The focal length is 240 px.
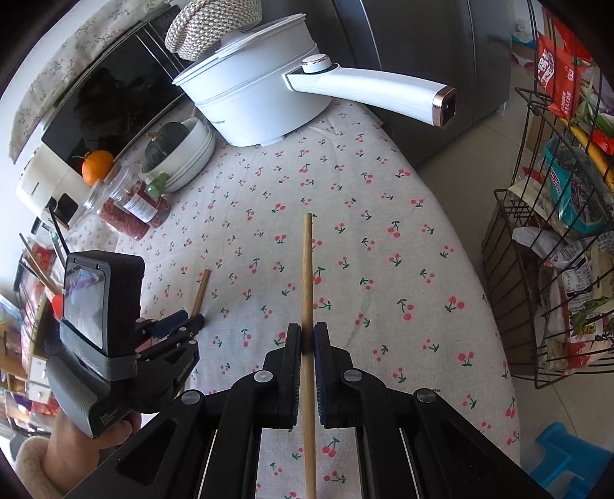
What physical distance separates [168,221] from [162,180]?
0.250 ft

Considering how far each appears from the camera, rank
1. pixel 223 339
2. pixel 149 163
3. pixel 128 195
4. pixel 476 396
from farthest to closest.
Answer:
pixel 149 163 > pixel 128 195 > pixel 223 339 > pixel 476 396

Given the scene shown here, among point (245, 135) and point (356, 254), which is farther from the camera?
point (245, 135)

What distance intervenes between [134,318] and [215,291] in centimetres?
14.4

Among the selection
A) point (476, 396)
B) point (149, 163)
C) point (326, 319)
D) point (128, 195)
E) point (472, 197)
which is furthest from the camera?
point (472, 197)

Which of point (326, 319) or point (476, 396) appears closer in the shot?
point (476, 396)

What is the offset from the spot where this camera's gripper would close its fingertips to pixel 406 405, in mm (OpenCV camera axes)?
(32, 10, -62)

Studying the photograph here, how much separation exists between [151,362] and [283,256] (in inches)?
6.44

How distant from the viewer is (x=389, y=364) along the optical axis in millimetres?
166

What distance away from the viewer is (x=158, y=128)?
1.463 ft

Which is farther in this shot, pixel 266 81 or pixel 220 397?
pixel 266 81

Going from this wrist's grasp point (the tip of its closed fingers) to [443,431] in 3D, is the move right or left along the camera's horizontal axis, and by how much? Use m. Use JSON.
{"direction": "right", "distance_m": 0.038}

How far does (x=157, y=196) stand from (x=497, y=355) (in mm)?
483

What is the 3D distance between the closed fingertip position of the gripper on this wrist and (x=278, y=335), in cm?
9.1

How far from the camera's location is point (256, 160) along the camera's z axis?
33.7 cm

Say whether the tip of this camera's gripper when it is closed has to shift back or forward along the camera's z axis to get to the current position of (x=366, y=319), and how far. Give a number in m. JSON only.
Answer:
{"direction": "forward", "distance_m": 0.060}

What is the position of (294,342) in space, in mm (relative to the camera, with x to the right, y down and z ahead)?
(-6, 33, 104)

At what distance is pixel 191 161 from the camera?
1.141ft

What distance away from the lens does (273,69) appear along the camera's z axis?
22.1cm

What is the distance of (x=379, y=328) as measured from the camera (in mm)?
182

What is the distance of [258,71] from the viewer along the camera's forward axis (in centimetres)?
21.8

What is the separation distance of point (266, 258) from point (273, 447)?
0.192m

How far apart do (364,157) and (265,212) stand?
14.1 cm

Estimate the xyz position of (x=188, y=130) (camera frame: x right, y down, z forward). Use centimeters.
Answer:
(-23.1, -26.9, 35.4)

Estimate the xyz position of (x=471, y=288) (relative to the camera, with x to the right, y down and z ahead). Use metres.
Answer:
(0.135, 0.016, 0.163)

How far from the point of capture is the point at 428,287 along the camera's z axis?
17.8cm

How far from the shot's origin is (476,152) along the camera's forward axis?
539mm
